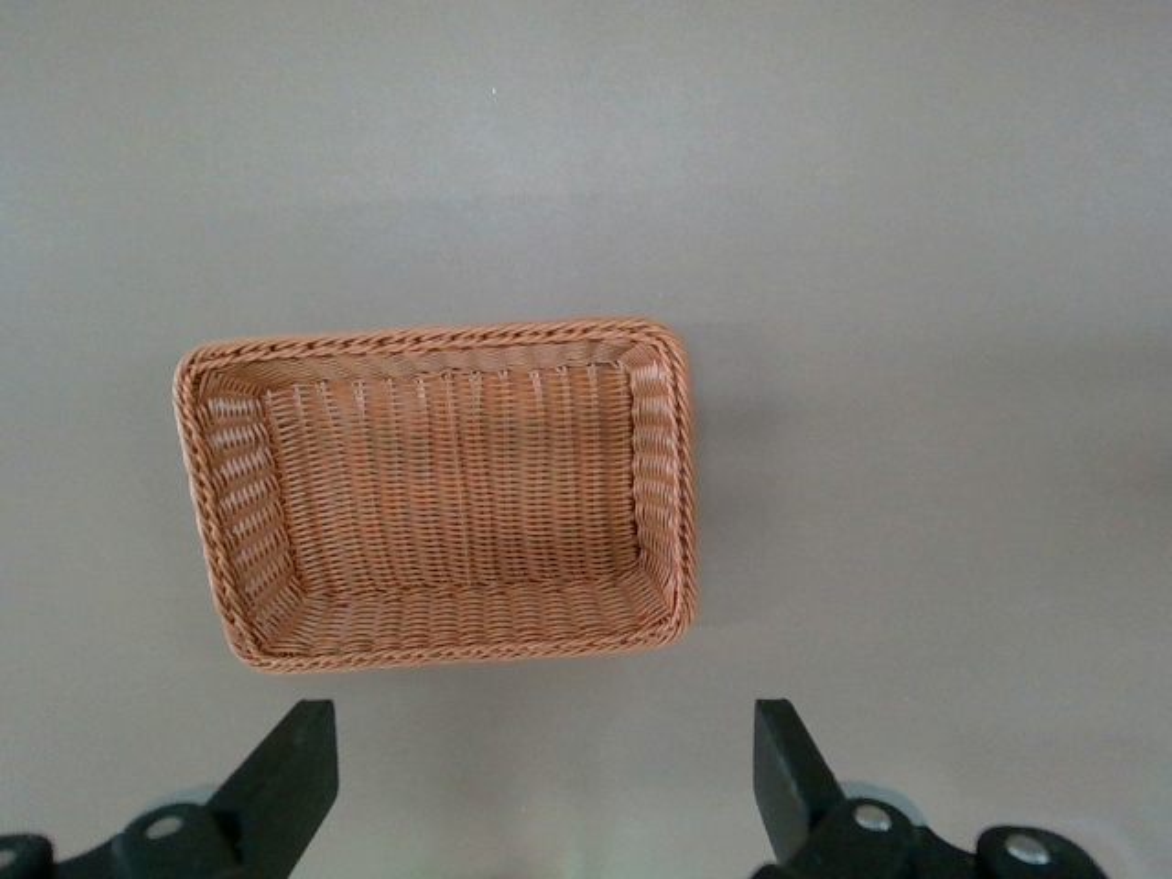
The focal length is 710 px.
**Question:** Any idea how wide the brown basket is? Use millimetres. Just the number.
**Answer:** 243

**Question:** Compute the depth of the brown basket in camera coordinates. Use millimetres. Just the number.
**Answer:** 551

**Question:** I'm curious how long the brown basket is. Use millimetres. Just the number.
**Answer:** 345

